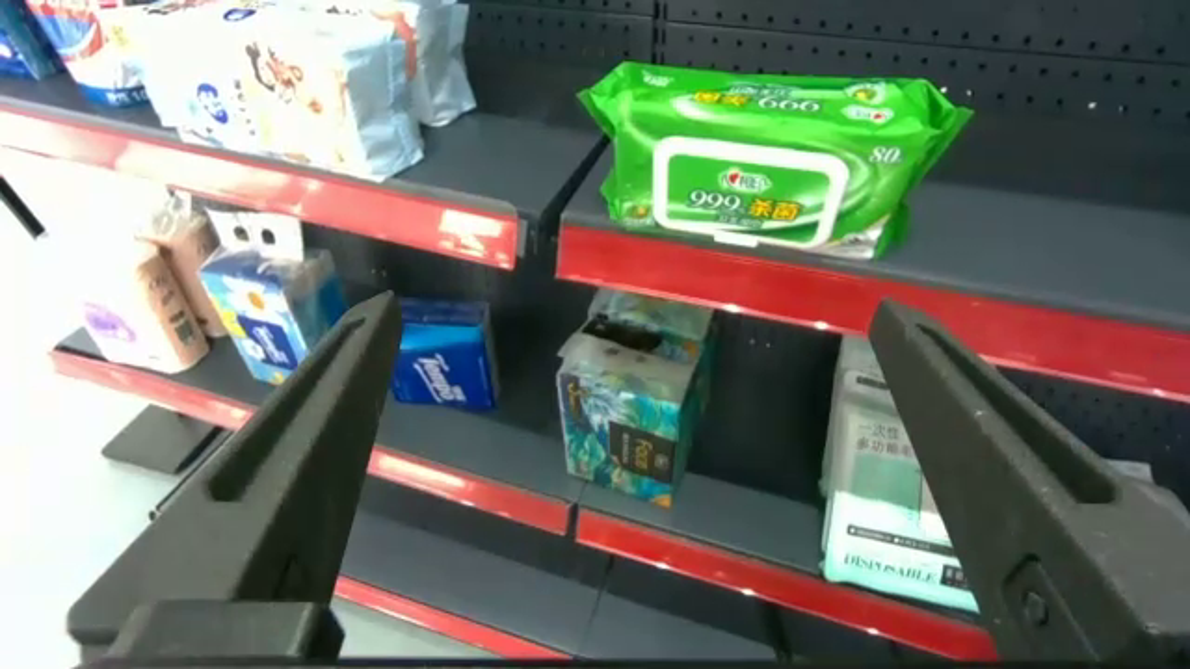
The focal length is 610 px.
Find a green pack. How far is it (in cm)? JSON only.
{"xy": [766, 158], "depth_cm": 37.5}
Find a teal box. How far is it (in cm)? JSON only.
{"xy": [634, 374], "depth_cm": 65.6}
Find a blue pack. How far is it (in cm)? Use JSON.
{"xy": [443, 374], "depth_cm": 86.5}
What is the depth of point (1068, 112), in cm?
57.0
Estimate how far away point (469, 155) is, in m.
0.54
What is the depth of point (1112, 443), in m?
0.76
